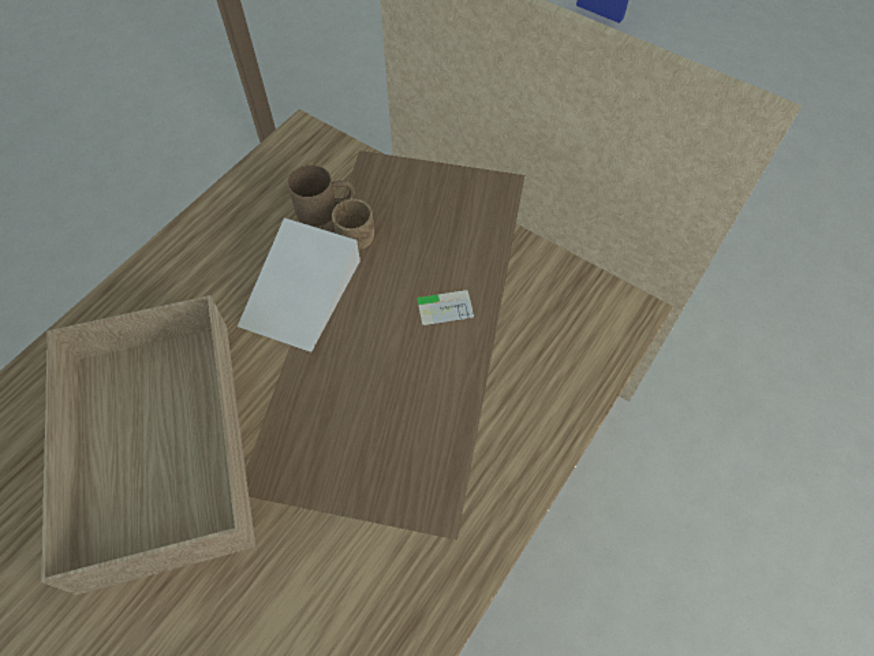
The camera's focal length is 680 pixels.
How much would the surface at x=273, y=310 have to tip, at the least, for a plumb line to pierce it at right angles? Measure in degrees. 17 degrees
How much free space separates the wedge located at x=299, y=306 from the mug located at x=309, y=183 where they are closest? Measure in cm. 3.7 cm
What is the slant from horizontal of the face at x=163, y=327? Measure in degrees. 90 degrees
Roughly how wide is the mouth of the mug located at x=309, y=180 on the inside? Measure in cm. 7.2 cm
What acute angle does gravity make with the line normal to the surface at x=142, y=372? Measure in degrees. 0 degrees
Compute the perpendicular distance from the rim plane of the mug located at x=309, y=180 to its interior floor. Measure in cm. 7.0 cm
